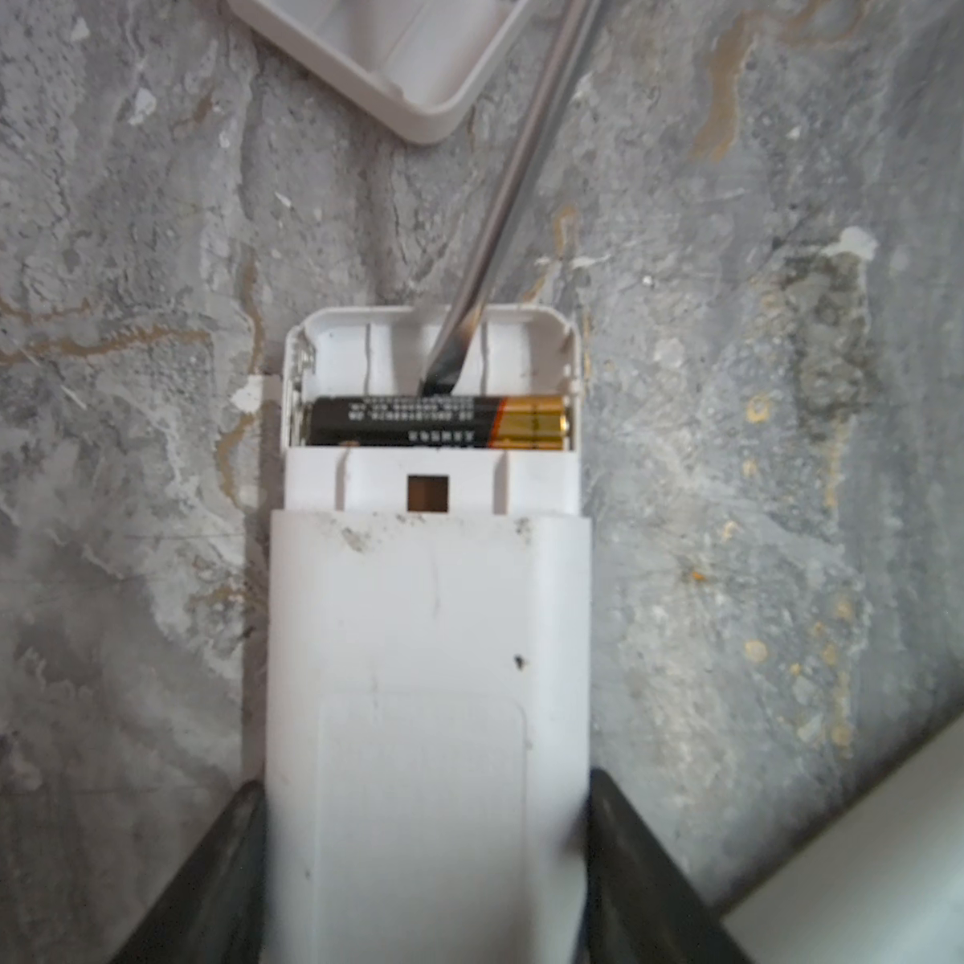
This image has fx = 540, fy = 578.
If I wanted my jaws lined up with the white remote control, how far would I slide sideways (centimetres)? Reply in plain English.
About 0.2 cm right.
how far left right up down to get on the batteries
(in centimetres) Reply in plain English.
0.1 cm right and 5.7 cm up.
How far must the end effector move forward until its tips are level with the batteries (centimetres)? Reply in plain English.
Approx. 2.5 cm.
